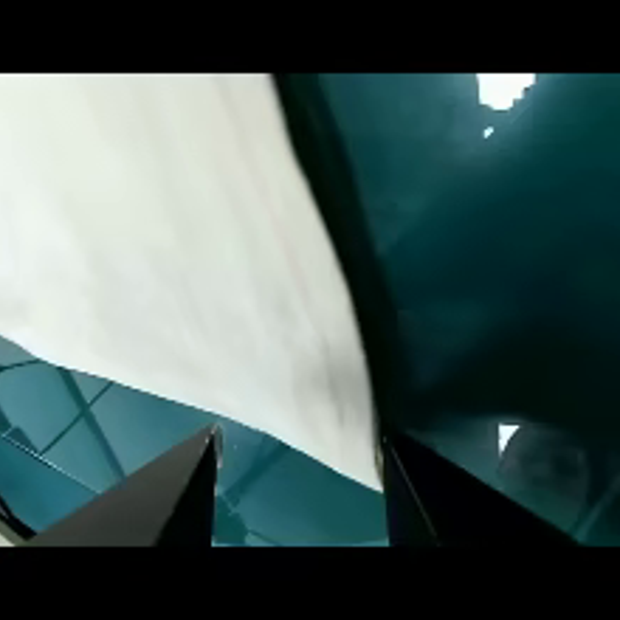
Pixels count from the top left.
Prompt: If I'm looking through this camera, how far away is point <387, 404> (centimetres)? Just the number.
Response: 17.1

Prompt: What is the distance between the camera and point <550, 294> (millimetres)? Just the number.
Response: 129

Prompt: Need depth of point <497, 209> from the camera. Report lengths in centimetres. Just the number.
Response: 12.5

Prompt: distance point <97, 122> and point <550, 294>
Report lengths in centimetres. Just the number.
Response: 11.6

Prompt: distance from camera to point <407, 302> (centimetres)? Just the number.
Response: 14.8

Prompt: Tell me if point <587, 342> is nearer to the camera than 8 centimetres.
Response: no

